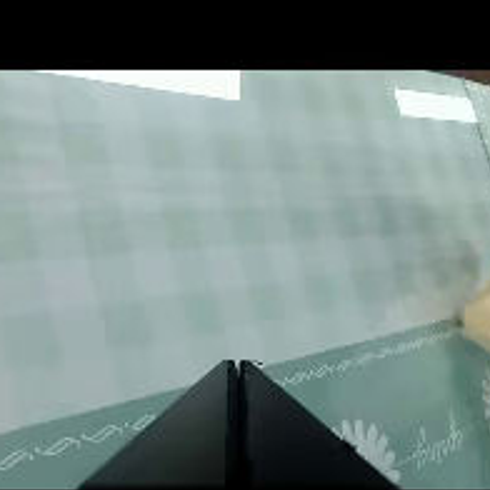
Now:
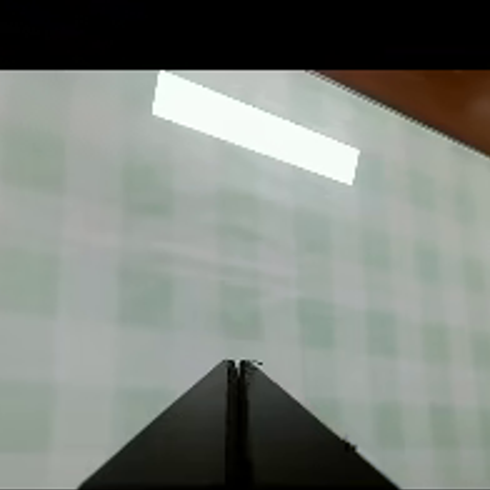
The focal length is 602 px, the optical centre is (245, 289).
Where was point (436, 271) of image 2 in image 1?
[241, 155]
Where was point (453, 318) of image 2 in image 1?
[268, 199]
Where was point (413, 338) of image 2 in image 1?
[224, 226]
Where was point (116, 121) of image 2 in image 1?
out of view
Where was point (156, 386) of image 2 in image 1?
out of view
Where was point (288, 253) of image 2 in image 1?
[60, 165]
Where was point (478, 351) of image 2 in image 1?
[301, 225]
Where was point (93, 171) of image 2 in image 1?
out of view
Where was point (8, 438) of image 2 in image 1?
out of view
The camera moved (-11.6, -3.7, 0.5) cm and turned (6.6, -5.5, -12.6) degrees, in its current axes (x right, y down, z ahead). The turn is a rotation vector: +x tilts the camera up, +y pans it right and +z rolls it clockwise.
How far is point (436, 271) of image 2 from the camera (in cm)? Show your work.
In image 1: (241, 155)
Lens distortion: small
Corrected for the turn = (241, 155) rotated by (-6.6, 5.5, 12.6) degrees = (320, 234)
Parallax in x = 320 - 436 = -116 px
Pixels from centre = 320 - 245 = 75 px
Depth = (focal length * move right - pixels from centre * move ahead) / parallax = (602 * (-11.6) - 75 * 0.5) / (-116) = (-6983.2 - 37.5) / (-116) = -7020.7 / (-116) = 60.5 cm
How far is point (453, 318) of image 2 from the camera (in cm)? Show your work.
In image 1: (268, 199)
Lens distortion: small
Corrected for the turn = (268, 199) rotated by (-6.6, 5.5, 12.6) degrees = (337, 281)
Parallax in x = 337 - 453 = -116 px
Pixels from centre = 337 - 245 = 92 px
Depth = (focal length * move right - pixels from centre * move ahead) / parallax = (602 * (-11.6) - 92 * 0.5) / (-116) = (-6983.2 - 46) / (-116) = -7029.2 / (-116) = 60.6 cm
